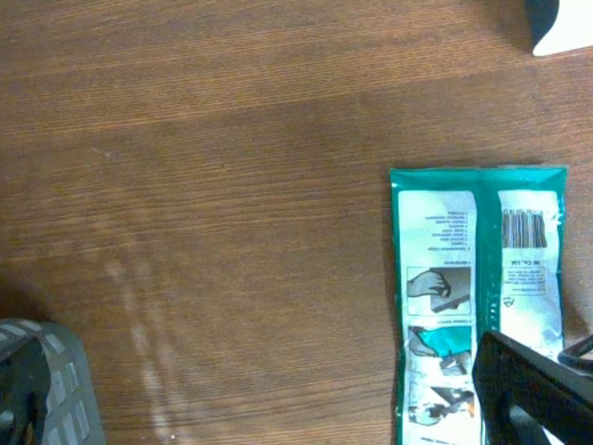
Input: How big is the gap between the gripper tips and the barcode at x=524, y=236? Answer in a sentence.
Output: Right now, the barcode at x=524, y=236 is 32.6 centimeters from the gripper tips.
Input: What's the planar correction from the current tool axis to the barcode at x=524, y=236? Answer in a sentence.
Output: In the gripper frame, pointing the fingers straight at the barcode at x=524, y=236 calls for a shift of 20.9 centimeters to the right and 10.2 centimeters down.
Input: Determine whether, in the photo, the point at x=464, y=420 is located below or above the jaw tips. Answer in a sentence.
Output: In the photo, the point at x=464, y=420 is below the jaw tips.
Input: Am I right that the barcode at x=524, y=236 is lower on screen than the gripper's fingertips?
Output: No.
